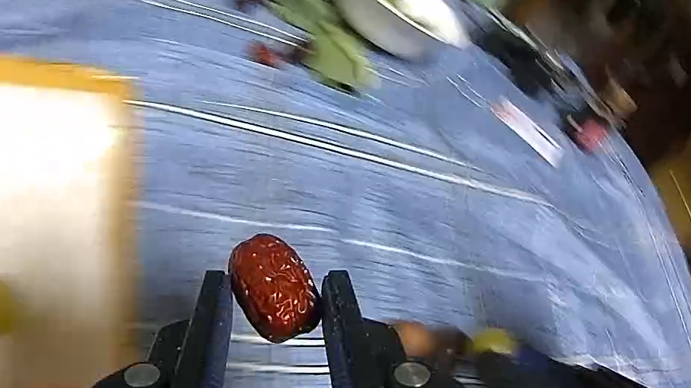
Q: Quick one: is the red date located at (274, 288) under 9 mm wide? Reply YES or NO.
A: NO.
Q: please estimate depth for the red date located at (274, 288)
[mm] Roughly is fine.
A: 116
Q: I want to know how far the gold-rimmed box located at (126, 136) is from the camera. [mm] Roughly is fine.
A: 223
